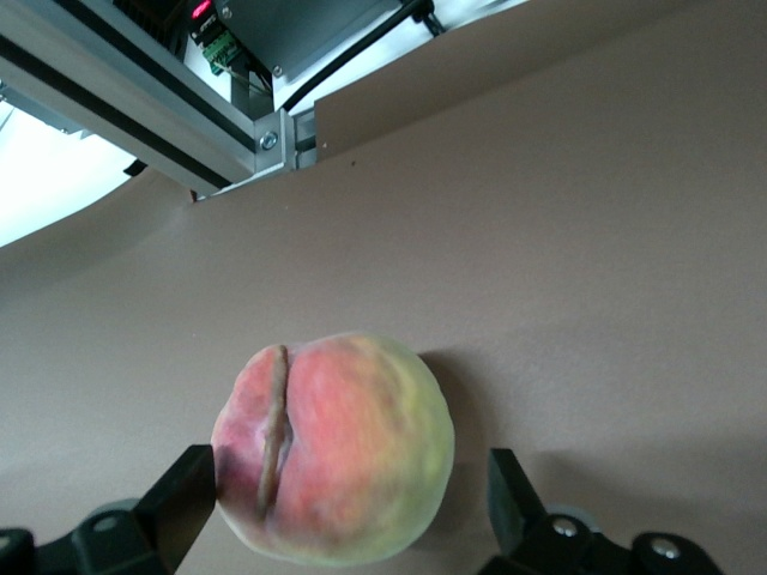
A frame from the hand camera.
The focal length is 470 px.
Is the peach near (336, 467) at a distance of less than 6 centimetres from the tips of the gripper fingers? yep
